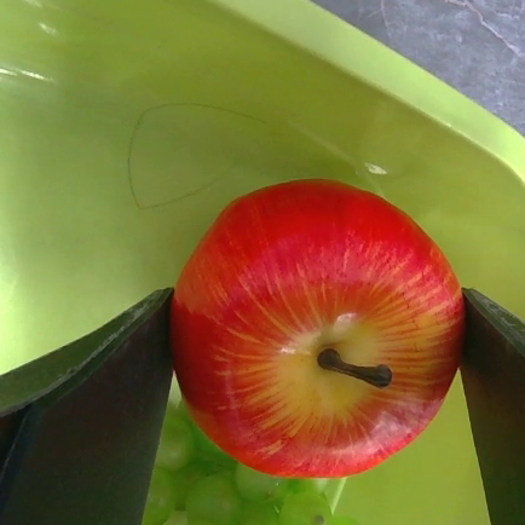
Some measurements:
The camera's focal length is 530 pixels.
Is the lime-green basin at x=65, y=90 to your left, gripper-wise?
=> Yes.
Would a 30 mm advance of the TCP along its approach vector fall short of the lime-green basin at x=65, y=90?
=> Yes.
